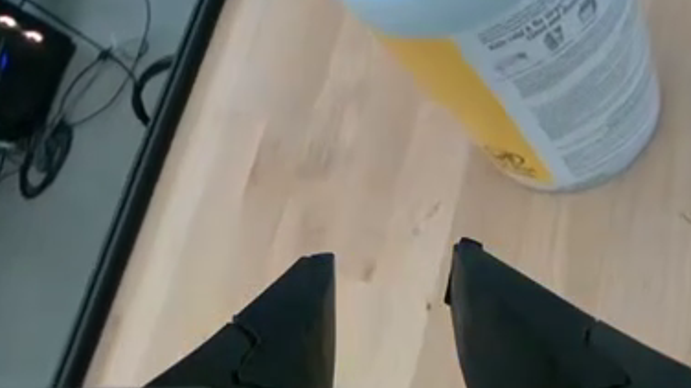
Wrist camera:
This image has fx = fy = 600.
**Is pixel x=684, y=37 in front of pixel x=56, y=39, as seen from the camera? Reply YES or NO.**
YES

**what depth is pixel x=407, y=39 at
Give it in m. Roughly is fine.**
~0.22 m

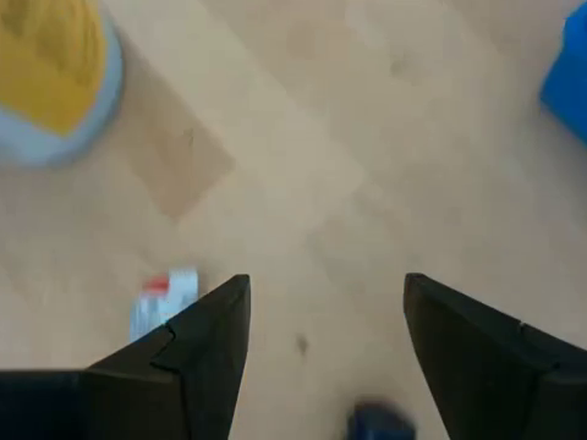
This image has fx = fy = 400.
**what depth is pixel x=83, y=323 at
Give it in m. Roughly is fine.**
~0.21 m

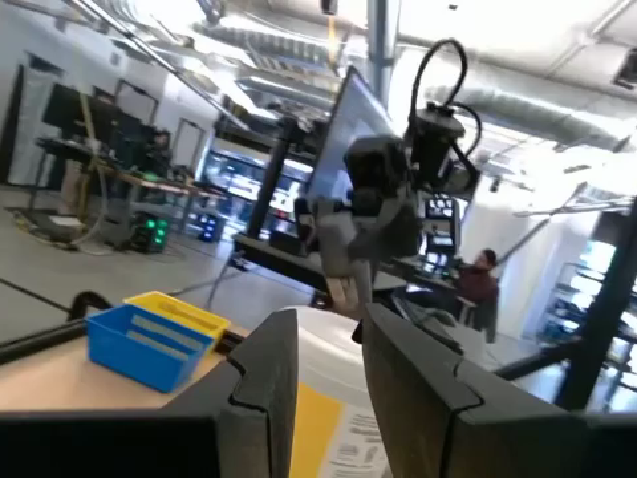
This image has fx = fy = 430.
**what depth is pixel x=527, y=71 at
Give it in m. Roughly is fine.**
~4.04 m

